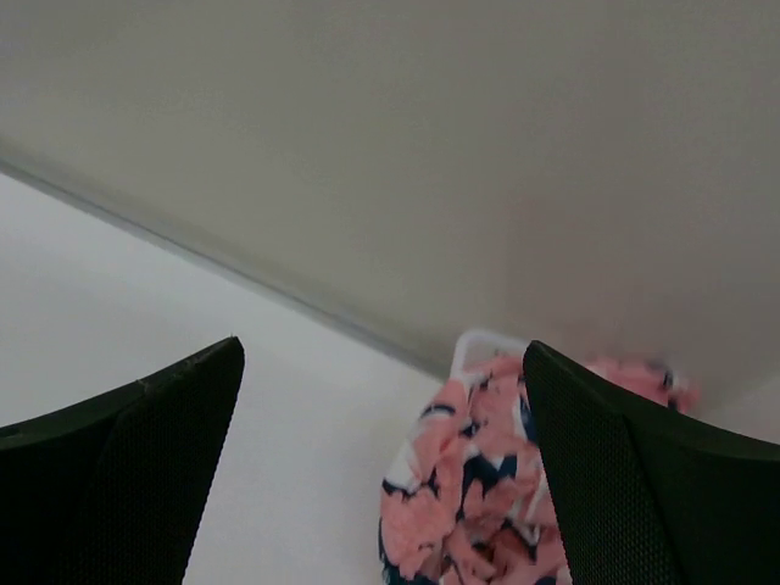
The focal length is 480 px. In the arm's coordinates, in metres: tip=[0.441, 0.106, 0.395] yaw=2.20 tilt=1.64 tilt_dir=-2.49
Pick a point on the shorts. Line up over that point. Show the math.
Shorts: pixel (475, 513)
Where the gripper would land: below the image
Gap right in the image ≈ 0.137 m
Gap up in the image ≈ 0.042 m
Image right, in the arm's axes = (cos(yaw), sin(yaw)) = (cos(2.20), sin(2.20)) = (-0.589, 0.808)
Image up, in the arm's axes = (-sin(yaw), cos(yaw)) = (-0.808, -0.589)
Move = gap right × image right + gap up × image up = 0.137 × (-0.589, 0.808) + 0.042 × (-0.808, -0.589) = (-0.115, 0.086) m
Target = tip + move = (0.441, 0.106) + (-0.115, 0.086) = (0.326, 0.192) m
Length of the move = √((-0.115)² + 0.086²) = 0.144 m
Lined up before the move (within 0.02 m)? 0.144 ≥ 0.02, so no
